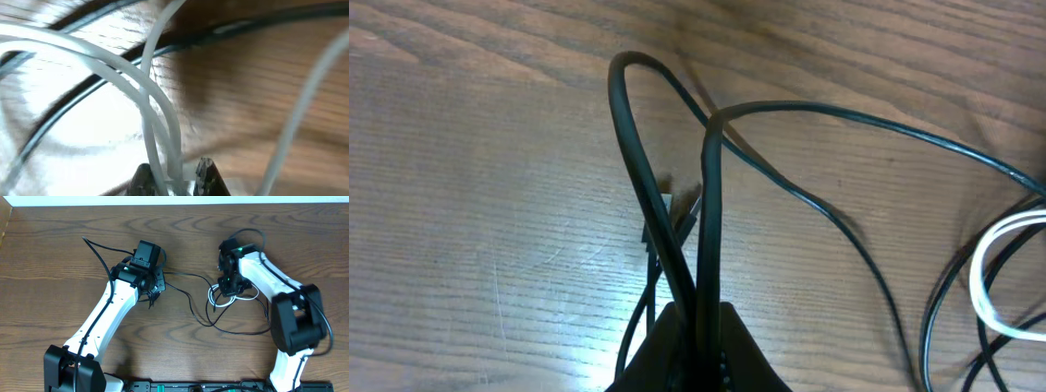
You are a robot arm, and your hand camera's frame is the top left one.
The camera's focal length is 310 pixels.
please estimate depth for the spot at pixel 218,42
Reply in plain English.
It's 102 mm away.
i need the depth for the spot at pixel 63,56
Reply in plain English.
103 mm.
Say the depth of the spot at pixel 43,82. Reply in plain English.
Depth: 109 mm.
